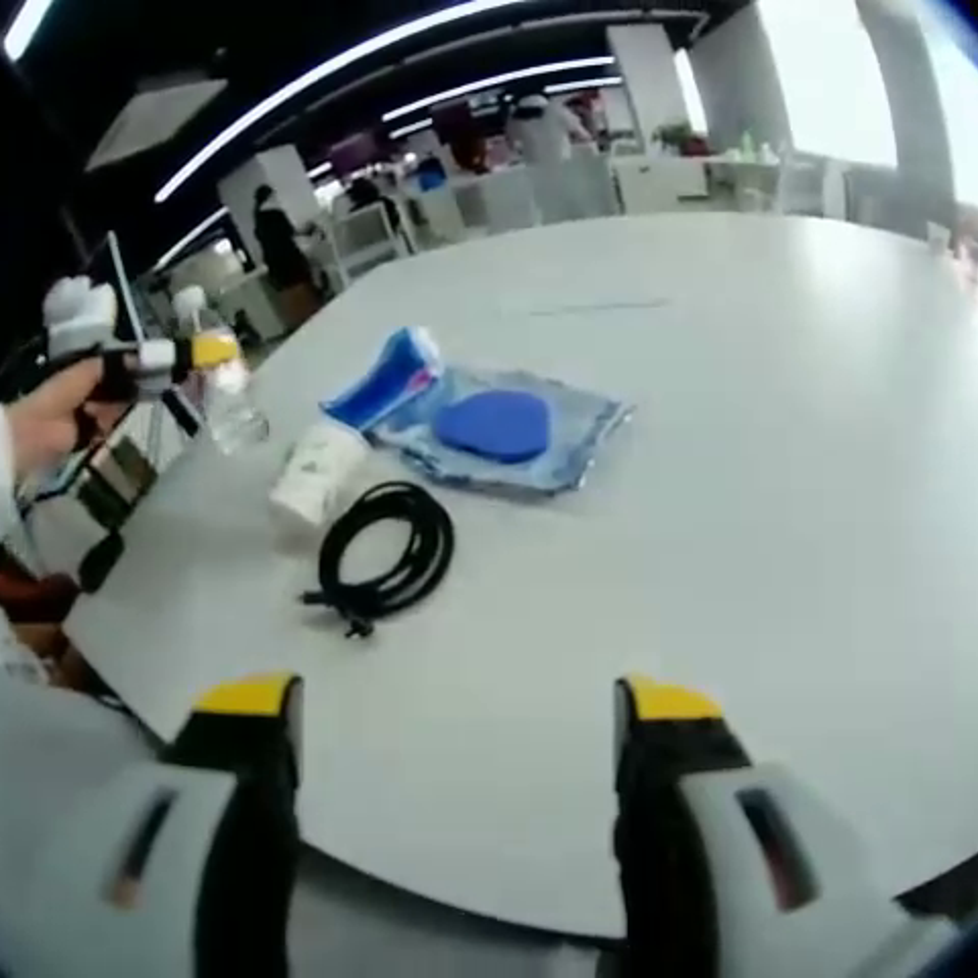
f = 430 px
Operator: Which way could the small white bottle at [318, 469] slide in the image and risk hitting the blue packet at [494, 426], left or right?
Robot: right
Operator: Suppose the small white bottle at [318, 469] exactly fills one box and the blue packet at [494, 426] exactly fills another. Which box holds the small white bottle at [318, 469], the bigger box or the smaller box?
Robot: the smaller box
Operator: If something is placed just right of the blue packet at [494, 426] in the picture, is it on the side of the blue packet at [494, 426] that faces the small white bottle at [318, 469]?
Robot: no
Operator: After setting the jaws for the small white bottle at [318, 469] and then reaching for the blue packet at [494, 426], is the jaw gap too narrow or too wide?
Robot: too narrow
